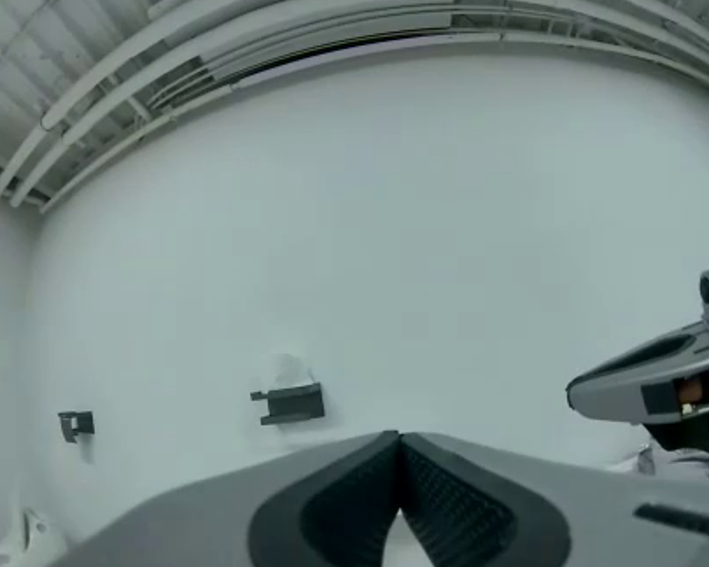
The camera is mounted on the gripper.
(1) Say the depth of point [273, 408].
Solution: About 703 mm
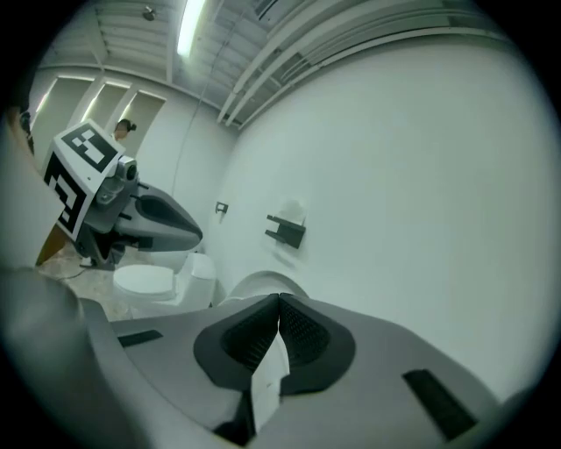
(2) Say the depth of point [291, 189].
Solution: About 688 mm
